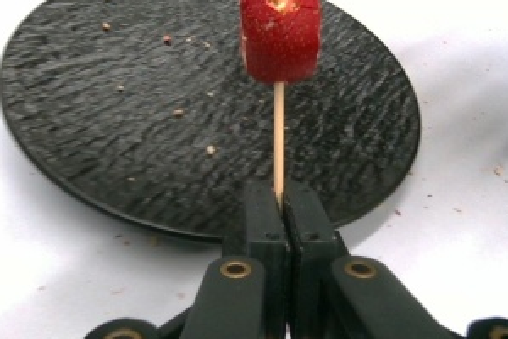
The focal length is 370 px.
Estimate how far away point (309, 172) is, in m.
0.168
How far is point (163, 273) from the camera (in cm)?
14.3
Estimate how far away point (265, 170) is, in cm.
16.7
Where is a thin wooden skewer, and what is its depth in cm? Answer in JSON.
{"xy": [280, 151], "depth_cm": 9.5}
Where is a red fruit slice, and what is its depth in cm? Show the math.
Location: (280, 7)
Opposite edges: (242, 34), (319, 34)
Size in the image = 319 - 242 = 77 px
True size ≈ 1.8 cm
Distance from the camera = focal length · true size / size in the image = 370 · 1.8 / 77 = 8.6 cm
